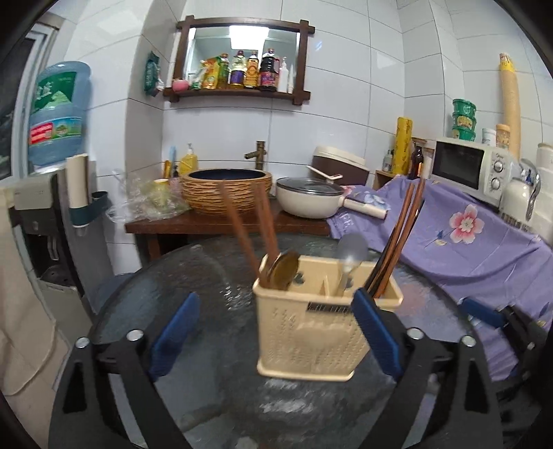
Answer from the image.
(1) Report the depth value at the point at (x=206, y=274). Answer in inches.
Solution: 17.8 inches.
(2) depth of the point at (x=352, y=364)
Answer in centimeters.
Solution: 21.7 centimeters.
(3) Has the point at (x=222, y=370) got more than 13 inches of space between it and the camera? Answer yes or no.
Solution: No.
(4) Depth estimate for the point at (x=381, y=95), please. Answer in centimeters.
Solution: 102.4 centimeters.
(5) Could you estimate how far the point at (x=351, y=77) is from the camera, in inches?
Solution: 37.8 inches.
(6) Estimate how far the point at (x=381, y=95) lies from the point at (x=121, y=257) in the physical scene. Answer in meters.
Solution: 1.702 meters.
